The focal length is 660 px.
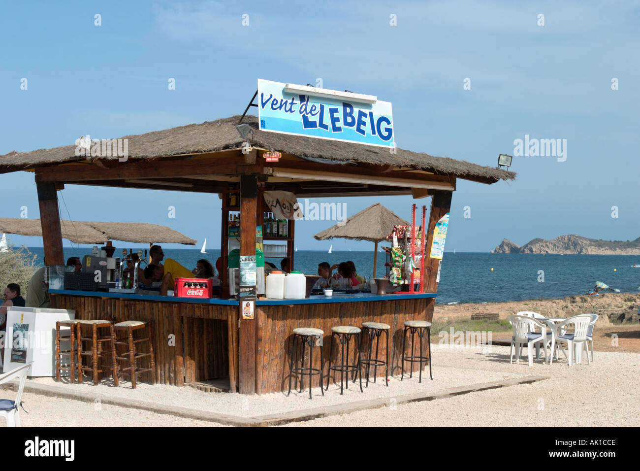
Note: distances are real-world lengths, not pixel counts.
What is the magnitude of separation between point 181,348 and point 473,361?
5.59 meters

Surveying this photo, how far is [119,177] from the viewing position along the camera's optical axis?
8.84 m

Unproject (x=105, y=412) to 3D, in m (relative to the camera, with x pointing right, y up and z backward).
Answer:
(-2.28, -1.88, -7.05)

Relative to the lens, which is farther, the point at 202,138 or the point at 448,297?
the point at 448,297

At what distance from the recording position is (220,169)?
7.88m

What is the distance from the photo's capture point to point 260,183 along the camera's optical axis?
323 inches

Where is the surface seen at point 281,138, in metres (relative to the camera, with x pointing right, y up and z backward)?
(-0.45, 1.15, -7.86)

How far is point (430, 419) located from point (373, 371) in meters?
2.21

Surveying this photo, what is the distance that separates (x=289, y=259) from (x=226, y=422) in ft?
13.8

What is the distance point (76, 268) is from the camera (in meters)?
9.67

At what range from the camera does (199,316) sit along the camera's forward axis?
8.04 metres

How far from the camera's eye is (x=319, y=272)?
11211 mm

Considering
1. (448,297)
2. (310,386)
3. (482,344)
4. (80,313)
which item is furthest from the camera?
(448,297)

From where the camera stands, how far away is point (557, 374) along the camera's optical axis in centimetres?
1026

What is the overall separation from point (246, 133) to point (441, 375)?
4780 millimetres

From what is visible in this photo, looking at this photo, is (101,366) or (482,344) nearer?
(101,366)

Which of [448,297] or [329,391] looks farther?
[448,297]

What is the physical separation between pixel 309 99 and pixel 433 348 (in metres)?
6.94

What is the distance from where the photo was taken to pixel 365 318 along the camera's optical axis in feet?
29.6

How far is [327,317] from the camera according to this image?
8562mm

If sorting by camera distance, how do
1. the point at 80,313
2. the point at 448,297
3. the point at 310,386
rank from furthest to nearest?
1. the point at 448,297
2. the point at 80,313
3. the point at 310,386

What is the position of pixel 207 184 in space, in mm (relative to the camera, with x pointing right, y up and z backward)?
(-1892, 853, -11102)

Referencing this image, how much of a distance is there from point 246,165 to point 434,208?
3683 millimetres
